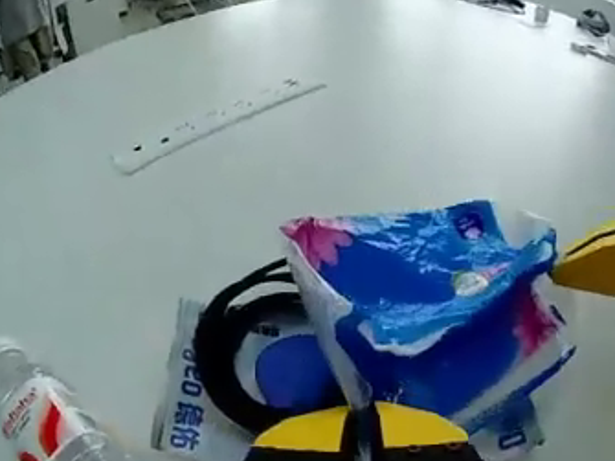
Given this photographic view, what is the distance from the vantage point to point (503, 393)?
0.447 feet

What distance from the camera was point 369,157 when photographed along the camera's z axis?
1.255 ft

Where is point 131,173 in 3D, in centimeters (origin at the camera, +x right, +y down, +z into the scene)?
(-18.7, -5.9, 37.5)

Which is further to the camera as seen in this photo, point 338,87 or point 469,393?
point 338,87

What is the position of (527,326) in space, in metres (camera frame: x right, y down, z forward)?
(0.095, 0.042, 0.145)

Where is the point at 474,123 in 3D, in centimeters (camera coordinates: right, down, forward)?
(20.5, -13.5, 43.8)

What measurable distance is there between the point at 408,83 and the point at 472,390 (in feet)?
1.58

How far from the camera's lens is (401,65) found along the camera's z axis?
57.3 centimetres

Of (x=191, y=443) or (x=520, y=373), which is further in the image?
(x=191, y=443)

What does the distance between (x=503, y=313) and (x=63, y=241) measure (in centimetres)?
35.3

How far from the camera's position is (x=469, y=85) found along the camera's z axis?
1.733ft

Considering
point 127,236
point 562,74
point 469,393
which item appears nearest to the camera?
point 469,393

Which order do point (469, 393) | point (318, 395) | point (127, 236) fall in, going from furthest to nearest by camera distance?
point (127, 236) → point (318, 395) → point (469, 393)

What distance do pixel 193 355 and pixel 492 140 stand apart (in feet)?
1.29

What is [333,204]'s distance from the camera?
0.33m

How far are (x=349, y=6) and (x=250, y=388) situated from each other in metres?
0.99

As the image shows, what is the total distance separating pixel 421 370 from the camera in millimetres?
130

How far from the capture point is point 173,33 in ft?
2.48

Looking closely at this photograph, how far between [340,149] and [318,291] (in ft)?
0.93

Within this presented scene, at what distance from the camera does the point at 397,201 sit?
0.33 metres

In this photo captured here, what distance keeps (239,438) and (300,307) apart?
9.1cm

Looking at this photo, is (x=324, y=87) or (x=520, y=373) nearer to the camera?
(x=520, y=373)

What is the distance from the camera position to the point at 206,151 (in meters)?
0.40
